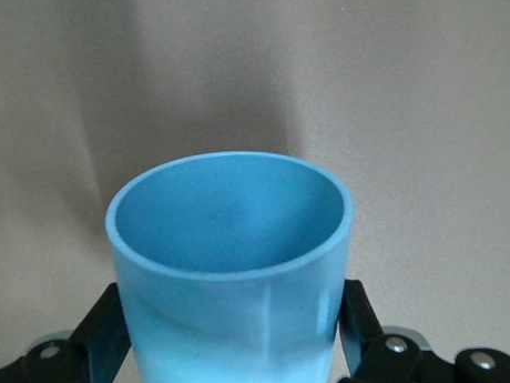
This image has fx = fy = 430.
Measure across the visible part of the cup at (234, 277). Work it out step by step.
Real span: about 6.8 cm
Opposite edges: (116, 277), (344, 277)
Span in the image = 344 - 116 = 228 px
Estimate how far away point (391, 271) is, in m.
0.206
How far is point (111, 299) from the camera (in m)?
0.140
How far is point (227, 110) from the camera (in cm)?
17.9
